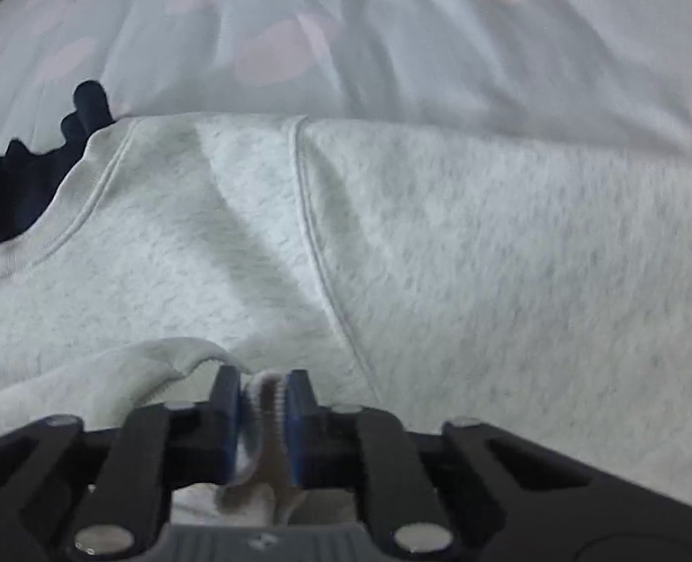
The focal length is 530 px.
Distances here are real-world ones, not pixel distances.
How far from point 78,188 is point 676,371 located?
0.988ft

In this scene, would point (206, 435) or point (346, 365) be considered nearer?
point (206, 435)

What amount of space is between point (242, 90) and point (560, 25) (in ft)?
0.619

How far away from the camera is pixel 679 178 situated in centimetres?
17.0

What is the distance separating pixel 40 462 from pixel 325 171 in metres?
0.178

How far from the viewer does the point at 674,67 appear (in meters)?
0.214

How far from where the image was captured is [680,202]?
0.169 meters

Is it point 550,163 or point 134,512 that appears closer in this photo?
point 134,512

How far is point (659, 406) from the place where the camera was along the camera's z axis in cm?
14.9

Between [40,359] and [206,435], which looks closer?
[206,435]

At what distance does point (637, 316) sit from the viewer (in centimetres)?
16.6

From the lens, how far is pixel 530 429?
161mm

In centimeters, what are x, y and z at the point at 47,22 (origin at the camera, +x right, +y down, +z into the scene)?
(-37.7, -33.4, 56.5)

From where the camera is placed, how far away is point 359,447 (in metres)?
0.086

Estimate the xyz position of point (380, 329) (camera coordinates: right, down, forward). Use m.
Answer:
(0.012, 0.017, 0.196)

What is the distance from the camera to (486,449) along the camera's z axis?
0.267ft

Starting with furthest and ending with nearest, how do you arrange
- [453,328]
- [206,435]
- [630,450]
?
[453,328]
[630,450]
[206,435]

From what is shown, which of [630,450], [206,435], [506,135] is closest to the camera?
[206,435]

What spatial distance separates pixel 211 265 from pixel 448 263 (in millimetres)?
105

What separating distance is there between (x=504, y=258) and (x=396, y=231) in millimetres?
43

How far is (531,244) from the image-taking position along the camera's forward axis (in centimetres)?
18.9

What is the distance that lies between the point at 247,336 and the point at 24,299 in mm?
154

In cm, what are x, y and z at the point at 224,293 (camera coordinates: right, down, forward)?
(-5.1, 0.6, 22.6)
